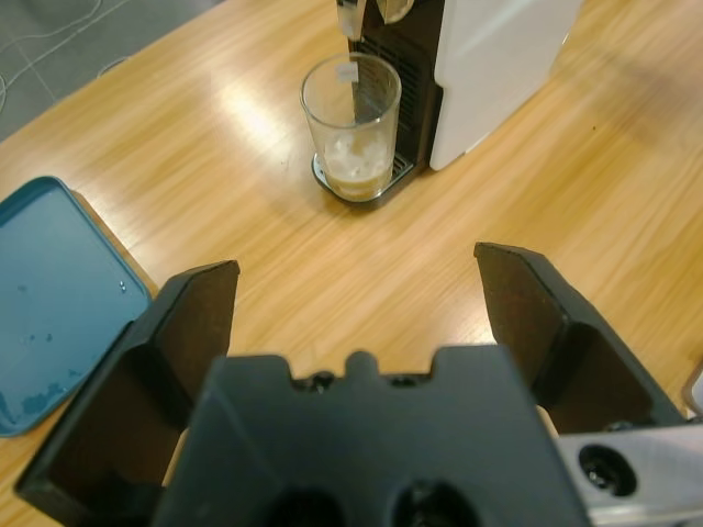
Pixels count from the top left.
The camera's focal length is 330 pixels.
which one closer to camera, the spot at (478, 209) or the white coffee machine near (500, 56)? the white coffee machine near (500, 56)
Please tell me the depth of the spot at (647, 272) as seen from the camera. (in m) 0.283 m
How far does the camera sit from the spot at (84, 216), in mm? 333 mm
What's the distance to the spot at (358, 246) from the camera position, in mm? 307 mm
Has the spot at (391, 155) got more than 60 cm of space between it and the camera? no
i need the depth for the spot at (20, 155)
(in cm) 37.2 cm
